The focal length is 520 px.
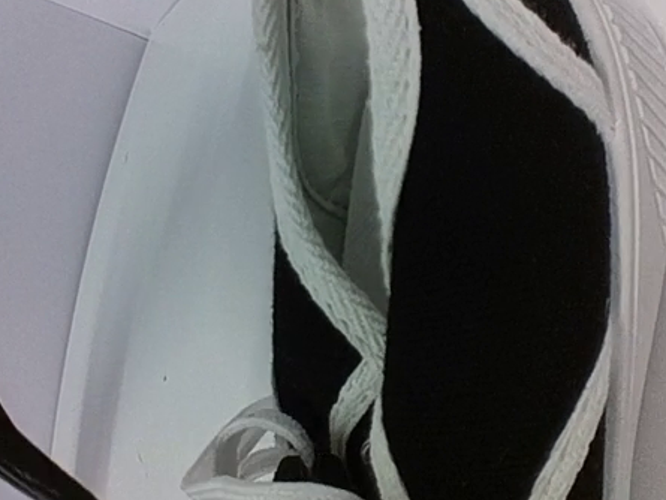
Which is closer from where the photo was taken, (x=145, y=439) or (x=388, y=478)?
(x=388, y=478)

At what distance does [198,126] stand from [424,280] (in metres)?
0.310

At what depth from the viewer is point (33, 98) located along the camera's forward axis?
0.537 meters

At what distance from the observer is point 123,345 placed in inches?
14.34

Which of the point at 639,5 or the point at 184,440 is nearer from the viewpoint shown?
the point at 639,5

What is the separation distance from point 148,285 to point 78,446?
0.211m

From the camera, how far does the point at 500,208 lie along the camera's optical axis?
61mm

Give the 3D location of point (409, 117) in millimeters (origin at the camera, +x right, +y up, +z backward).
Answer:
(9, 16, -59)

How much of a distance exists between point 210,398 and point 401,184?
204 mm

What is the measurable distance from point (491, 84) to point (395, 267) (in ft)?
0.086

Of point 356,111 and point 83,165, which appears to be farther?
point 83,165

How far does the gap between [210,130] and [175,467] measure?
8.18 inches

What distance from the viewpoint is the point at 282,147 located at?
9.3 centimetres

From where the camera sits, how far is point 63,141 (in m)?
0.563

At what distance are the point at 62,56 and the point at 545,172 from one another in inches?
26.05

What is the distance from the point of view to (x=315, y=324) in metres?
0.092

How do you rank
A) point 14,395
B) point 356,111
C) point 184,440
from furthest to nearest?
point 14,395 > point 184,440 > point 356,111

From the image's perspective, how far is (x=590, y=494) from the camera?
0.061 metres

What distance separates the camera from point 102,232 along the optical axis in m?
0.519

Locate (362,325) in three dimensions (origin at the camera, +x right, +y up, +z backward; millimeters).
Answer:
(5, -13, -85)

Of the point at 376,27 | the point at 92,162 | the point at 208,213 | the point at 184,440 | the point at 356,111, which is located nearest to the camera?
the point at 376,27

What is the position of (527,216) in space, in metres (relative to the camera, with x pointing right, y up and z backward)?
(0.024, 0.004, -0.060)

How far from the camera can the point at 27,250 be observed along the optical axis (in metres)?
0.535
